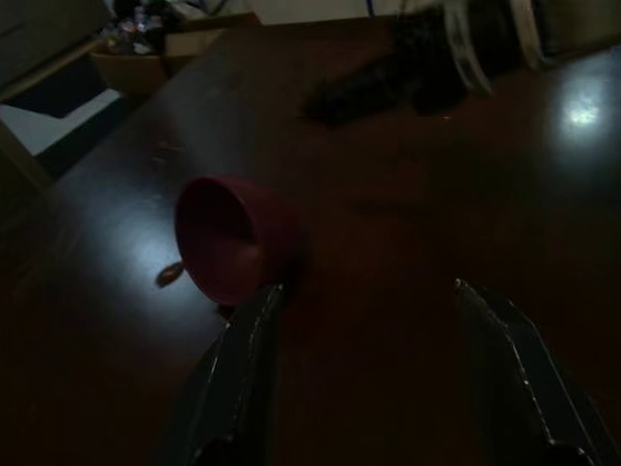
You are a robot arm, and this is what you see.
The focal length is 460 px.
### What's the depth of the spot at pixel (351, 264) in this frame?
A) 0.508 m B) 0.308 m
B

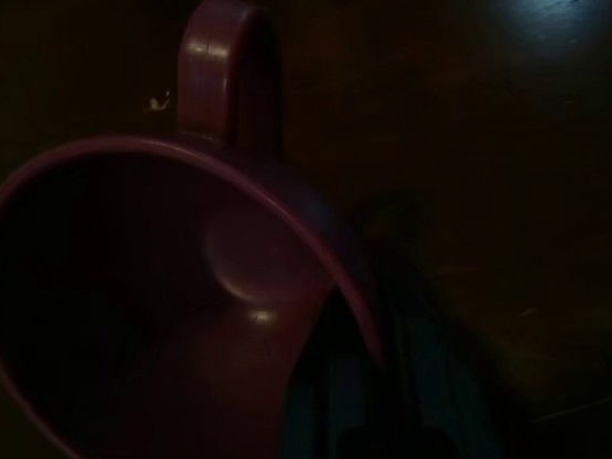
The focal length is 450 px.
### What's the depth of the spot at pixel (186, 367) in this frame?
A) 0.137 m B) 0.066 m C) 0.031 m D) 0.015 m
A

